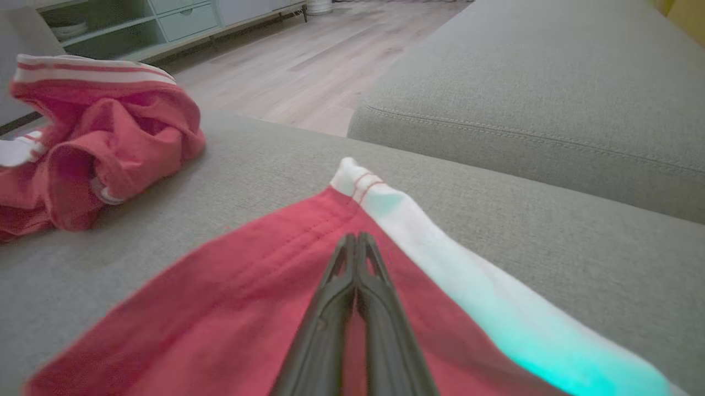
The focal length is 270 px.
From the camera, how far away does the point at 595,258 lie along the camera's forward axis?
0.464ft

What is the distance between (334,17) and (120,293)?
3246mm

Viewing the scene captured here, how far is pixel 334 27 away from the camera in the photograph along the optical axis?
2.303 metres

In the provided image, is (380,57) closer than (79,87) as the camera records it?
No

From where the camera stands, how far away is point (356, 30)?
2172 mm

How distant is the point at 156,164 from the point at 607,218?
31.0cm

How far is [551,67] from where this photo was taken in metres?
0.363

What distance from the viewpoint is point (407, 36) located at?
75.63 inches

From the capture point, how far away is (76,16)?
1.323 metres

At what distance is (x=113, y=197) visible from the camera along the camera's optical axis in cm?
18.3

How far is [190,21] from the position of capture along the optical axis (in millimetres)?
1727

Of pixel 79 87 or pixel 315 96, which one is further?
pixel 315 96

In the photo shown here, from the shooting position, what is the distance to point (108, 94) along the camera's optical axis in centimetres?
19.8

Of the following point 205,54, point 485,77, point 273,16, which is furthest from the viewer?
point 273,16

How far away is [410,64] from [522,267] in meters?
0.419

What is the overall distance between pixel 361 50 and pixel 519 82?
1692 mm

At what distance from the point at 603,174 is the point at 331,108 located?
1.049 meters

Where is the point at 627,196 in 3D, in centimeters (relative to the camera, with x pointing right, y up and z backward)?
(29.8, 2.6, -28.3)

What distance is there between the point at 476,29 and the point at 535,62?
215mm

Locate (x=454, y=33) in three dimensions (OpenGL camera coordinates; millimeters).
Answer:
(201, 372, -530)

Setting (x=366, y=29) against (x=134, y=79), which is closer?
(x=134, y=79)

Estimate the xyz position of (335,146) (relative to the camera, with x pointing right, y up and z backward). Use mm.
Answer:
(-17, 72, -263)

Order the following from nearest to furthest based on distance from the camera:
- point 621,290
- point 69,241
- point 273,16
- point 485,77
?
point 621,290, point 69,241, point 485,77, point 273,16
